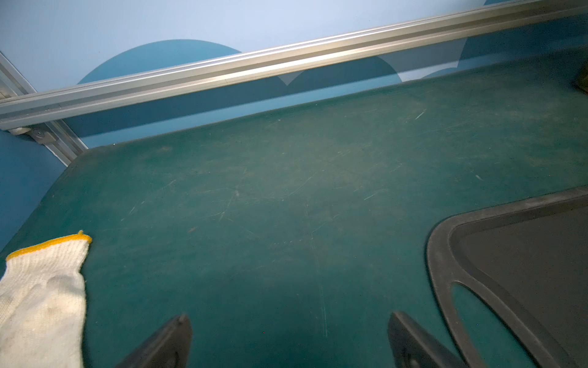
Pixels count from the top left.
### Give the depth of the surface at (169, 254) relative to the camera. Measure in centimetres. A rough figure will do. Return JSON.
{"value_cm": 20}

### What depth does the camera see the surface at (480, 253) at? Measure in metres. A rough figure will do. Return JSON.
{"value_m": 0.17}

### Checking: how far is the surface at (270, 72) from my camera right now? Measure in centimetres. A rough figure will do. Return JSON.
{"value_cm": 32}

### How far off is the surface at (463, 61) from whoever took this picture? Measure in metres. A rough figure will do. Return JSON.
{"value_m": 0.39}

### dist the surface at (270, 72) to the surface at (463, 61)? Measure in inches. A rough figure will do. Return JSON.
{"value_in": 15}

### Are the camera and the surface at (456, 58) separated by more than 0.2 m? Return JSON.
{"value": true}

